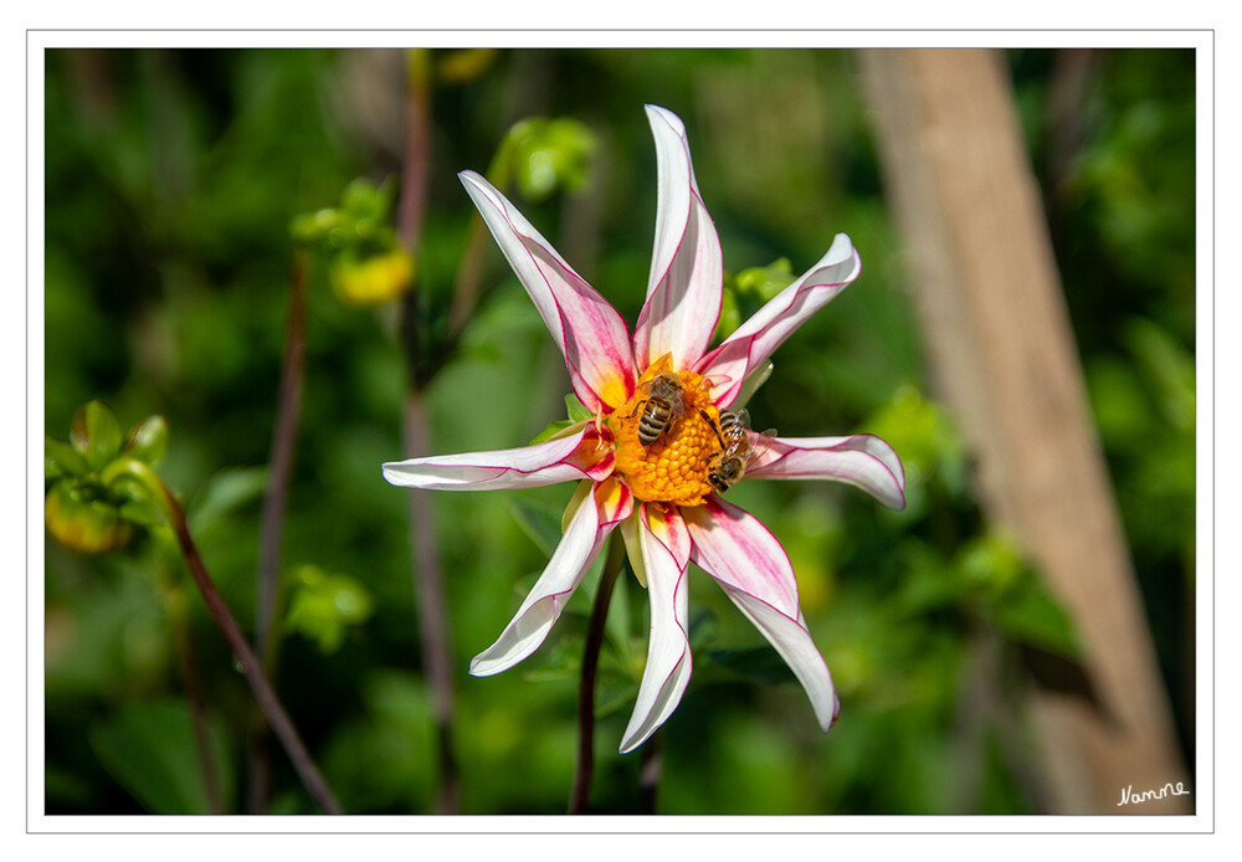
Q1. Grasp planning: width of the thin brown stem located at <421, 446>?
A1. 0.6 cm

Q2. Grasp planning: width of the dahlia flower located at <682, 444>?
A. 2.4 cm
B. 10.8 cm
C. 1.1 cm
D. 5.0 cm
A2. B

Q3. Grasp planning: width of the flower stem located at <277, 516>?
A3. 0.4 cm

